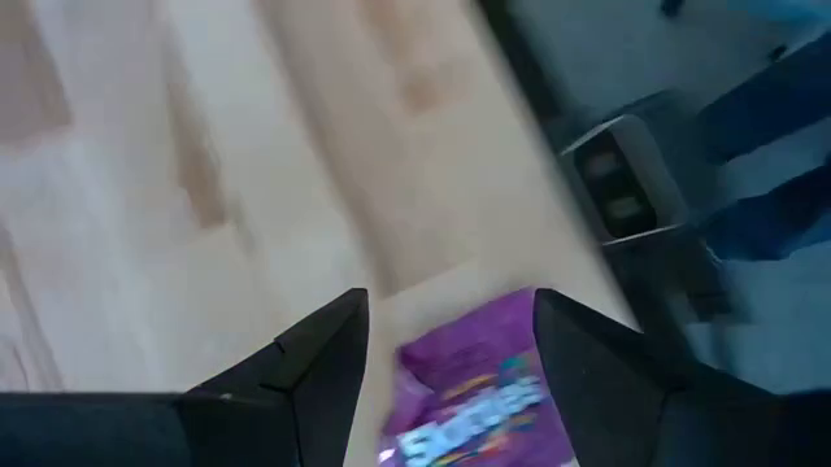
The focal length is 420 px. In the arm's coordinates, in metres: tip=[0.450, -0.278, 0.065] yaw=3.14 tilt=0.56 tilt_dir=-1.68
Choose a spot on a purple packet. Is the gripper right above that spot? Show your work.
Purple packet: at (479, 392)
Spot straight below the gripper: (432, 316)
Gap right in the image ~ 0.018 m
Gap up in the image ~ -0.030 m
Image right, in the arm's axes = (cos(yaw), sin(yaw)) = (cos(3.14), sin(3.14)) = (-1.000, 0.002)
Image up, in the arm's axes = (-sin(yaw), cos(yaw)) = (-0.002, -1.000)
Move = gap right * image right + gap up * image up = 0.018 * (-1.000, 0.002) + (-0.030) * (-0.002, -1.000) = (-0.018, 0.030) m
Target = tip + move = (0.450, -0.278) + (-0.018, 0.030) = (0.432, -0.248) m
Distance to move = sqrt((-0.018)**2 + 0.030**2) = 0.035 m
Lined up (within 0.02 m)? 0.035 >= 0.02, so no
